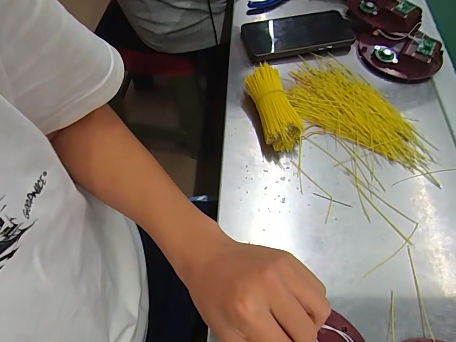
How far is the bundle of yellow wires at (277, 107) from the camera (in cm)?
38.3
